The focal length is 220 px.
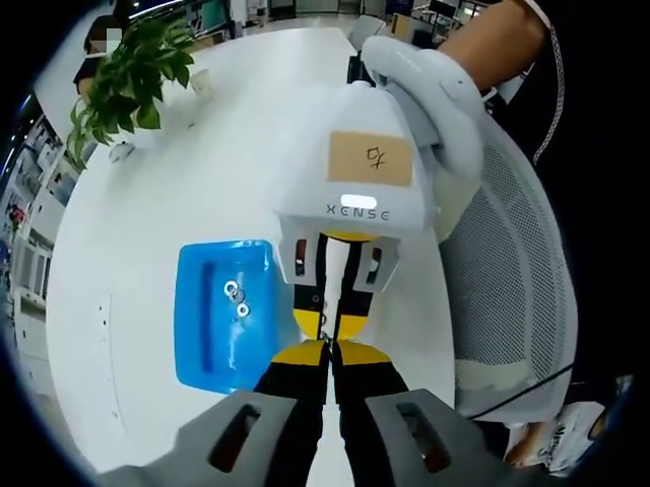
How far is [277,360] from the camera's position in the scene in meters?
0.08

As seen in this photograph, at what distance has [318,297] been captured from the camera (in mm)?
155

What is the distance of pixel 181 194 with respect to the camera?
0.31 metres

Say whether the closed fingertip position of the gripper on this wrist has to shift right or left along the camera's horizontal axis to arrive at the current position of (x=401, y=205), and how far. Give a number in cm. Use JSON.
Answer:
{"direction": "right", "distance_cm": 1.8}

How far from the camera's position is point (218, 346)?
0.22 metres

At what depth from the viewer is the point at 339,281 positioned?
10.45 inches

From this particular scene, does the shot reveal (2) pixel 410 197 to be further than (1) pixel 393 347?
No

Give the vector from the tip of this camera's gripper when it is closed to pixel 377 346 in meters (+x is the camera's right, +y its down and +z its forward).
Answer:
(0.055, 0.066, 0.119)

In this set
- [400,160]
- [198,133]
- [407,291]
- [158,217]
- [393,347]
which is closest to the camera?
[400,160]

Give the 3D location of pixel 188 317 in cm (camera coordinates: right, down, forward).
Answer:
(-17.1, 8.9, 20.9)

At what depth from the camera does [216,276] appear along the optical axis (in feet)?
0.85

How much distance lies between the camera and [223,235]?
285 mm

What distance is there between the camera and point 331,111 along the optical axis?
5.7 cm

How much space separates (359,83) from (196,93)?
0.66m

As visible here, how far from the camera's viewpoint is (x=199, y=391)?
0.20 meters

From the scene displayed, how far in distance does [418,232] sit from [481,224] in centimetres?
29.1

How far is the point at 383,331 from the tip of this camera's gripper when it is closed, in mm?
149

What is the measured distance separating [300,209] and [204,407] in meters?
0.31

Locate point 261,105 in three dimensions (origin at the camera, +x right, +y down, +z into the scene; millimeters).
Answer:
(-161, -331, 414)

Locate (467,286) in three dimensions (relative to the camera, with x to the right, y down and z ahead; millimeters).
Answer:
(225, 69, 292)

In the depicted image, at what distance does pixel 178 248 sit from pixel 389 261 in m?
0.31

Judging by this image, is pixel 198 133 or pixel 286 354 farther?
pixel 198 133

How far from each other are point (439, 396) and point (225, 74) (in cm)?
101.5

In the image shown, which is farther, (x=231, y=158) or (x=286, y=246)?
(x=231, y=158)

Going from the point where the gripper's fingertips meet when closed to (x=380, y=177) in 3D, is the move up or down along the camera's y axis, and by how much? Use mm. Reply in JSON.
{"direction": "up", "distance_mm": 78}

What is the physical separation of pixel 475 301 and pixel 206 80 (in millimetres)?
836

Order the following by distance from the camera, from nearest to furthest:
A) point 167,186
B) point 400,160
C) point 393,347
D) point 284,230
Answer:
point 400,160 → point 284,230 → point 393,347 → point 167,186
